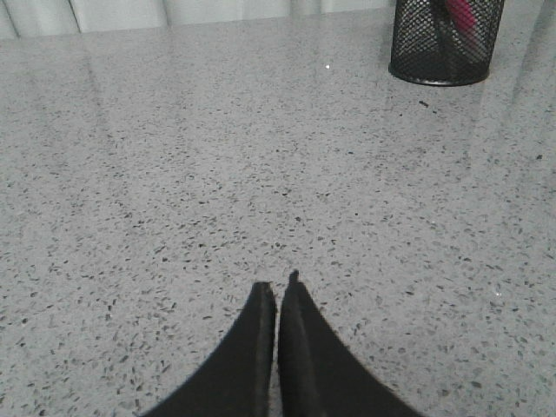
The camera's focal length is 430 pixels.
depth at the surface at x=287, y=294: 0.104 m
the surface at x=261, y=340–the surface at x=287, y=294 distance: 0.022 m
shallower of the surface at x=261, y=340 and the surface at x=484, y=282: the surface at x=261, y=340
